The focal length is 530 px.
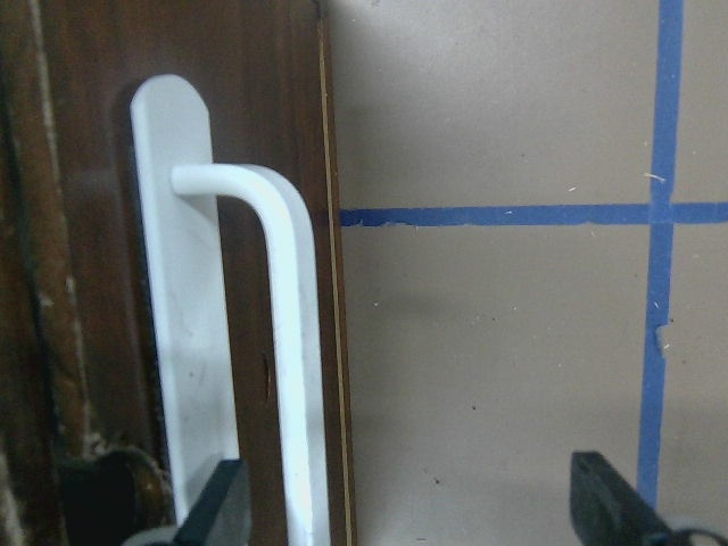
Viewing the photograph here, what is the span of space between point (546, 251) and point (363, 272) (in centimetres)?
9.7

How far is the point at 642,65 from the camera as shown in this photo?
23.8 cm

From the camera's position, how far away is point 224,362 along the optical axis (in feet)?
0.491

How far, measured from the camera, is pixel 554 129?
0.252 metres

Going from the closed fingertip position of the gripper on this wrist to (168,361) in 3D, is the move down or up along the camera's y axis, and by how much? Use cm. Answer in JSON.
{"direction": "up", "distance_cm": 3.8}

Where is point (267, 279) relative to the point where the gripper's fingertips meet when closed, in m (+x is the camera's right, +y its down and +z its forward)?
(-0.046, -0.057, 0.022)

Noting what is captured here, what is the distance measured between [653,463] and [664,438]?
0.015 meters

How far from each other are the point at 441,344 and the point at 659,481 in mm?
130

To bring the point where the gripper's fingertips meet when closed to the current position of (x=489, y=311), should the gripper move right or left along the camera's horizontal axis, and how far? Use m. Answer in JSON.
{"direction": "right", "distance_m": 0.052}

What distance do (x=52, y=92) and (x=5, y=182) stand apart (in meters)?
0.019

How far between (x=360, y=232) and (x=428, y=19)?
112mm

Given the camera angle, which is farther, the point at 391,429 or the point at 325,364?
the point at 391,429

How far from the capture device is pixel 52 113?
0.101 meters

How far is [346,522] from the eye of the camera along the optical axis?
0.308 m

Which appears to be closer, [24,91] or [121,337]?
[24,91]

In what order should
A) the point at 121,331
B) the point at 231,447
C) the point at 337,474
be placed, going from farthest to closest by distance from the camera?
the point at 337,474 → the point at 231,447 → the point at 121,331

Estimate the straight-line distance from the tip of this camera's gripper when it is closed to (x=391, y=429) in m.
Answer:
0.148

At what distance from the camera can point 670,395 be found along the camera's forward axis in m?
0.259

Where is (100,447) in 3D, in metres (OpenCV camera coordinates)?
(-0.059, 0.039, 0.114)

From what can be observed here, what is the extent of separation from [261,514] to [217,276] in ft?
0.295

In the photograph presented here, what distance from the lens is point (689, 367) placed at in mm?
254

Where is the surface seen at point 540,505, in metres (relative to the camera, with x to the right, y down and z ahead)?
(0.093, 0.129, 0.287)

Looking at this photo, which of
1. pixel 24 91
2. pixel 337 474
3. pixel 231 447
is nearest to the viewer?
pixel 24 91

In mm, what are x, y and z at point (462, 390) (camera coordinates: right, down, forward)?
(50, 66, 288)

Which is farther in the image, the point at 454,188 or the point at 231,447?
the point at 454,188

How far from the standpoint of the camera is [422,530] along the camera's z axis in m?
0.310

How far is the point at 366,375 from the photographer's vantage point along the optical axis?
0.990ft
